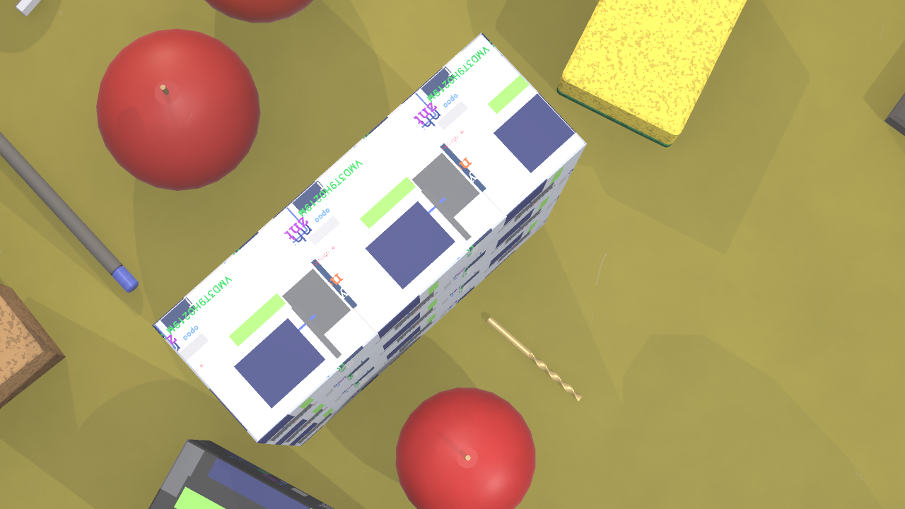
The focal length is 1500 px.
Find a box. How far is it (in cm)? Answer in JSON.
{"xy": [376, 248], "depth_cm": 58.2}
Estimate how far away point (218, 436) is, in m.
0.78
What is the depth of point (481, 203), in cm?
58.5
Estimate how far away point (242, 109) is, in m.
0.74
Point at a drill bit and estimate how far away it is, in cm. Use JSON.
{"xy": [530, 355], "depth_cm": 78.4}
